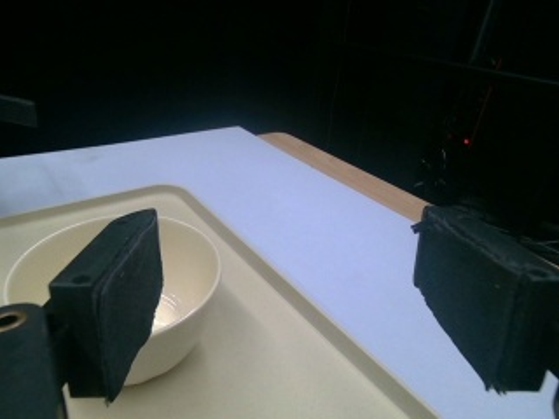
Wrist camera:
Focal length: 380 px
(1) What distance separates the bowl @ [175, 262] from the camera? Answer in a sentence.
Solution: The camera is 28.5 centimetres from the bowl @ [175, 262].
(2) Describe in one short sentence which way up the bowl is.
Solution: The bowl is upright, with its open side facing up.
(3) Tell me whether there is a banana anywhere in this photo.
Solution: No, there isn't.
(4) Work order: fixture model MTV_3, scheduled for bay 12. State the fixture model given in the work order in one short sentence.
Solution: The fixture model is MTV_3.
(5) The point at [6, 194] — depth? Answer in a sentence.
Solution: I'd say 40.4 centimetres.
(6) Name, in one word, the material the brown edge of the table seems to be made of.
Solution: Wood
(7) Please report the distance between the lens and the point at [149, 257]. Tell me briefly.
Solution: Close to 8.7 centimetres.
